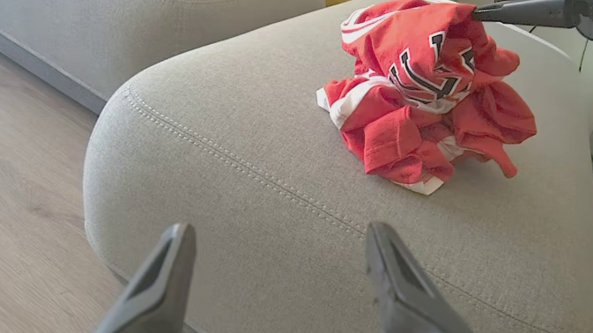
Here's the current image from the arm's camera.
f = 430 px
Of the clothing at x=427, y=92 and the spot at pixel x=86, y=52, the one nearer the lens is the clothing at x=427, y=92.
As far as I can tell, the seat at x=260, y=145 is 0.410 m from the camera.
The depth of the spot at pixel x=309, y=158 exceeds that of the spot at pixel x=468, y=274 by 0.053 m.
The camera is separated from the spot at pixel x=588, y=185 by 0.523 m.
